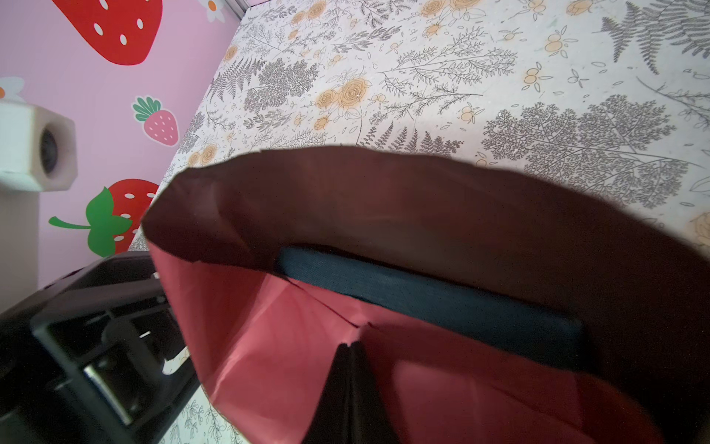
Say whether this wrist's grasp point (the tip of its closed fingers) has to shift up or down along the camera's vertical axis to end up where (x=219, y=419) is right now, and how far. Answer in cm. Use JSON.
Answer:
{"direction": "down", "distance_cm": 15.2}

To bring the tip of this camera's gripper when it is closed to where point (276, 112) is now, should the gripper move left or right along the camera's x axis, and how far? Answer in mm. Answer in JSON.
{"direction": "left", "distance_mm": 117}

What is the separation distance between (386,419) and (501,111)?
0.862 feet

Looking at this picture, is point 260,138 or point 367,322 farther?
point 260,138

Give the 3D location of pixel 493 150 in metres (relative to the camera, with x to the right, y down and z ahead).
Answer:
(0.131, -0.056, 0.229)

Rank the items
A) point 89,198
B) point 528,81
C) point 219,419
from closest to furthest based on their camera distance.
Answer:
point 528,81 < point 219,419 < point 89,198

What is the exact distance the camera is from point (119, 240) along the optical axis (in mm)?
500

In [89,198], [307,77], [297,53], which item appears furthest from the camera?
[89,198]

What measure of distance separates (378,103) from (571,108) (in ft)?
0.614

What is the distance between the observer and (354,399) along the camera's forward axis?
2.61 inches

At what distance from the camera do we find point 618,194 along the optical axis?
0.590 ft

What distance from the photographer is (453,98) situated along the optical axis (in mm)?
265

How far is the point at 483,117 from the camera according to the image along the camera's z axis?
0.801 ft

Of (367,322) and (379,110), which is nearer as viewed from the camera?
(367,322)

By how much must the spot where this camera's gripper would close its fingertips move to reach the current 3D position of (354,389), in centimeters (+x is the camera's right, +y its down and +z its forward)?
(0.2, -0.4, -2.4)

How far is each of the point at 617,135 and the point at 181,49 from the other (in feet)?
2.348

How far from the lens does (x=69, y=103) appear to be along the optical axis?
413 millimetres

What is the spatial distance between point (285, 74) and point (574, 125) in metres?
0.395

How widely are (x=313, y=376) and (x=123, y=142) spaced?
0.599 m

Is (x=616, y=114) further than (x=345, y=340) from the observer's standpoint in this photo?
Yes

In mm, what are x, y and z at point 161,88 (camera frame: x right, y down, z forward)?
(-391, -245, 513)

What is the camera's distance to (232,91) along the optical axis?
47.8cm

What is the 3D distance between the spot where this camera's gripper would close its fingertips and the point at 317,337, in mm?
19

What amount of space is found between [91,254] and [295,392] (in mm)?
594

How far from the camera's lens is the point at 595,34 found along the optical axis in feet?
0.731

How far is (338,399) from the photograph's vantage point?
6.6 centimetres

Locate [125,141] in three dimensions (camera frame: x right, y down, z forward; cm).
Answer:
(-43.8, -13.3, 48.1)
